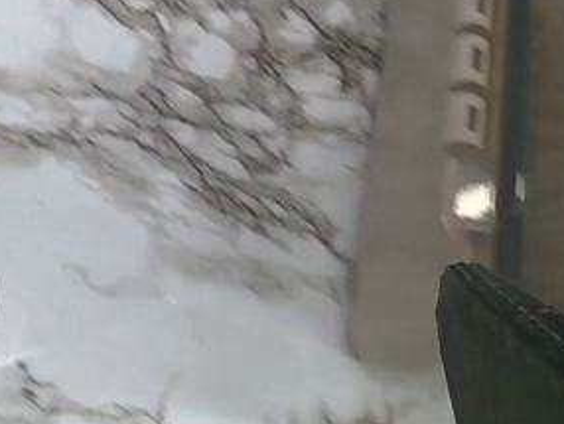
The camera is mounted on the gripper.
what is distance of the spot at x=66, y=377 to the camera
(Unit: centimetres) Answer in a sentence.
Its depth is about 27.3 centimeters.
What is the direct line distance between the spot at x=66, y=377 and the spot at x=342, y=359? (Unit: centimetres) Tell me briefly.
Best guess: 10.9 centimeters.
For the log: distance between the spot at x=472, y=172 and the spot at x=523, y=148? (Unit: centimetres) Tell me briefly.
Somewhere around 1.5 centimeters.
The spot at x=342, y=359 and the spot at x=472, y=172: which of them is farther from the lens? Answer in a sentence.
The spot at x=342, y=359 sits farther back.
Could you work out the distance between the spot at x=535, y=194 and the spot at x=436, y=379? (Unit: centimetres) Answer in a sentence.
I'd say 13.5 centimeters.
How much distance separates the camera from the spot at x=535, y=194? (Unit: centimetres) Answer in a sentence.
That's 21.7 centimeters.
